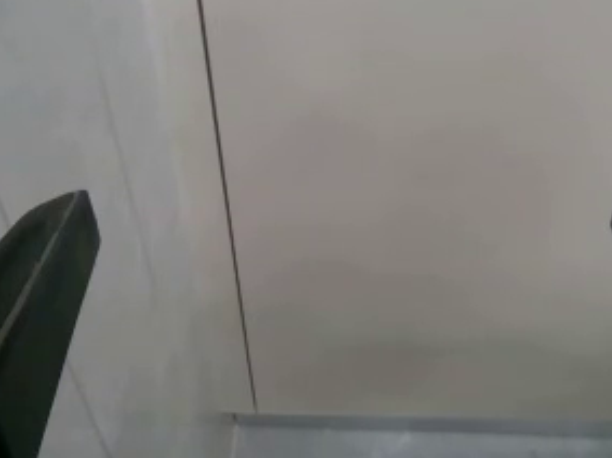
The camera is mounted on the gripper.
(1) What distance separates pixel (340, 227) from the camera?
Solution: 52.8 cm
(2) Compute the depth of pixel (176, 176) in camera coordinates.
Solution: 48.7 cm
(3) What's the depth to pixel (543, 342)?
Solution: 62.8 cm
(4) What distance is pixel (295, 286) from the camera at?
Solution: 58.1 cm
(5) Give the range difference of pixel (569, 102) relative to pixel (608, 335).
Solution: -17.1 cm
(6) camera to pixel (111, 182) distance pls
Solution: 34.5 cm
